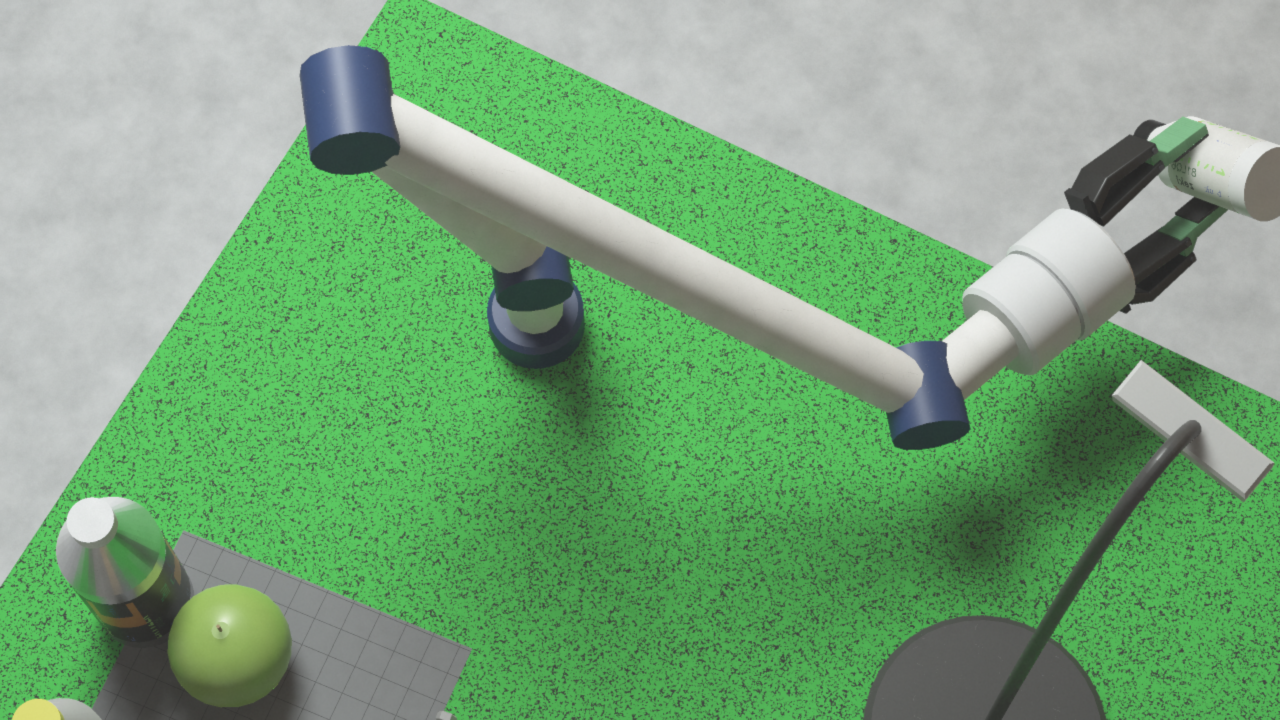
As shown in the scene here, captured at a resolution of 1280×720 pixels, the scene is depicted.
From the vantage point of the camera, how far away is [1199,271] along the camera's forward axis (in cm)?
270.3

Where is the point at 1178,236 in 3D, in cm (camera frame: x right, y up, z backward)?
(38.0, 8.7, -169.2)

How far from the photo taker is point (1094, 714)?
1643 mm

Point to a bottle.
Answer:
[123, 569]

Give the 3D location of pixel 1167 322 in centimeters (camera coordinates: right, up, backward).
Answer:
(58.9, 4.2, -268.0)

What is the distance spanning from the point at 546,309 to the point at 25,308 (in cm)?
117.3

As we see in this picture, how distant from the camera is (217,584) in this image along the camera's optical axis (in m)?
1.700

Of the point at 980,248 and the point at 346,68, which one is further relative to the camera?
the point at 980,248

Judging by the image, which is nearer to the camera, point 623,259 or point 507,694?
point 623,259

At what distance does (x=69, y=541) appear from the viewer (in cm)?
155.6

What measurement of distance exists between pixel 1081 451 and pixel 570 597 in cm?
38.4

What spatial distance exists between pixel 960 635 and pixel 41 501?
1.284 m

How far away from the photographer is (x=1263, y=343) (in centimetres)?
267.0

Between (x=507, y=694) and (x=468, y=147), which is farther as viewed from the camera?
(x=507, y=694)

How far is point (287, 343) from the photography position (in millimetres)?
1770

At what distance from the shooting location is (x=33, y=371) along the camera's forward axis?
266.4cm

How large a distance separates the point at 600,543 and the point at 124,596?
0.340 metres

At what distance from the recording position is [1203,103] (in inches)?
109.61
